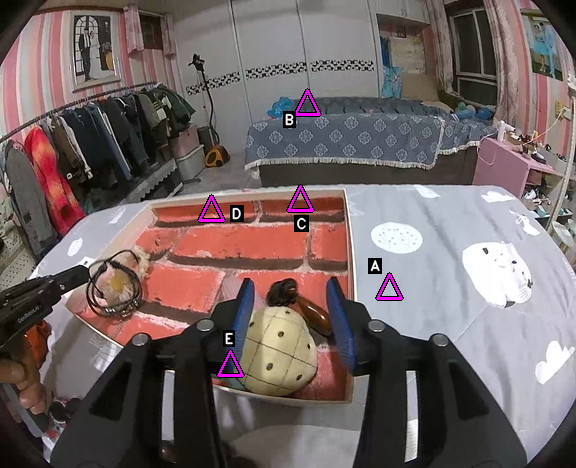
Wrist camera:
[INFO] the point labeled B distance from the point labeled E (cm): 308
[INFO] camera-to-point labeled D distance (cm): 33
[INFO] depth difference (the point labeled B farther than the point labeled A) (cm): 242
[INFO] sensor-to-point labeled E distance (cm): 7
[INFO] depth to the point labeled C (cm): 29
